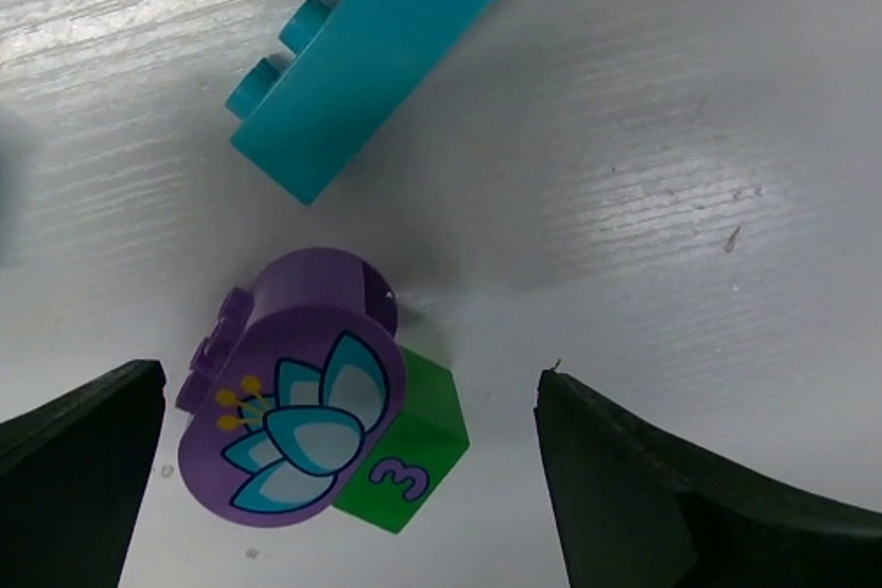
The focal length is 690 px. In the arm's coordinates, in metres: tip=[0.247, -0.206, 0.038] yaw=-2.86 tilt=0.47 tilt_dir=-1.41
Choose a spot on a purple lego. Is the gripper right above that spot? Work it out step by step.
Purple lego: at (293, 391)
Spot straight below the gripper: (345, 382)
Gap right in the picture ≈ -0.012 m
Gap up in the picture ≈ -0.002 m
Picture right, in the arm's axes = (cos(yaw), sin(yaw)) = (cos(-2.86), sin(-2.86)) = (-0.961, -0.278)
Picture up, in the arm's axes = (-sin(yaw), cos(yaw)) = (0.278, -0.961)
Move = gap right × picture right + gap up × picture up = -0.012 × (-0.961, -0.278) + (-0.002) × (0.278, -0.961) = (0.011, 0.005) m
New position = tip + move = (0.247, -0.206) + (0.011, 0.005) = (0.258, -0.201) m
Length of the move = √(0.011² + 0.005²) = 0.012 m
Lined up (within 0.02 m)? 0.012 < 0.02, so yes
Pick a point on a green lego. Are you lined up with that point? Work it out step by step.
Green lego: at (421, 444)
Spot straight below the gripper: (345, 382)
Gap right in the picture ≈ 0.017 m
Gap up in the picture ≈ -0.017 m
Picture right, in the arm's axes = (cos(yaw), sin(yaw)) = (cos(-2.86), sin(-2.86)) = (-0.961, -0.278)
Picture up, in the arm's axes = (-sin(yaw), cos(yaw)) = (0.278, -0.961)
Move = gap right × picture right + gap up × picture up = 0.017 × (-0.961, -0.278) + (-0.017) × (0.278, -0.961) = (-0.021, 0.012) m
New position = tip + move = (0.247, -0.206) + (-0.021, 0.012) = (0.226, -0.194) m
Length of the move = √((-0.021)² + 0.012²) = 0.024 m
Lined up (within 0.02 m)? 0.024 ≥ 0.02, so no
